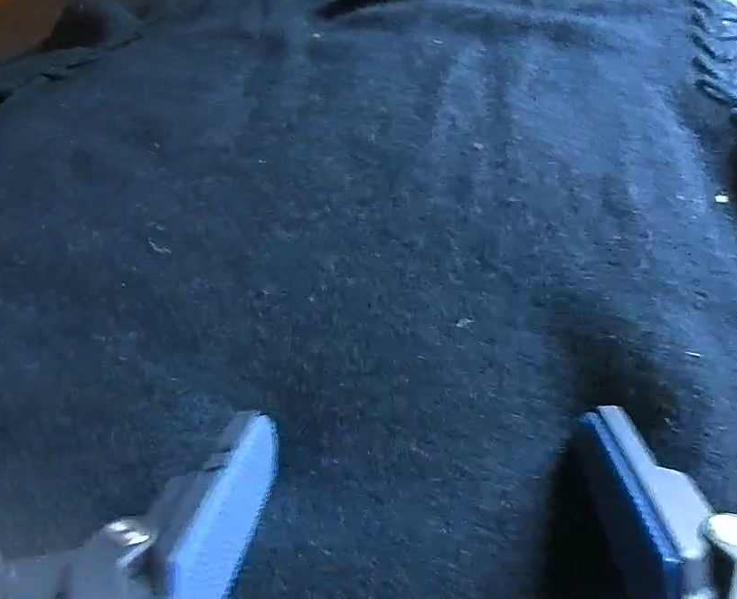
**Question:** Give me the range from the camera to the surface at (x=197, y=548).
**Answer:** Around 7.3 centimetres

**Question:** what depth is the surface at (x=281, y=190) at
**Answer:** Around 17.4 centimetres

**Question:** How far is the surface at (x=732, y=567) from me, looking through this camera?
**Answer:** Around 6.0 centimetres

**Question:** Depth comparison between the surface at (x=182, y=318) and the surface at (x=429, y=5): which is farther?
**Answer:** The surface at (x=429, y=5)

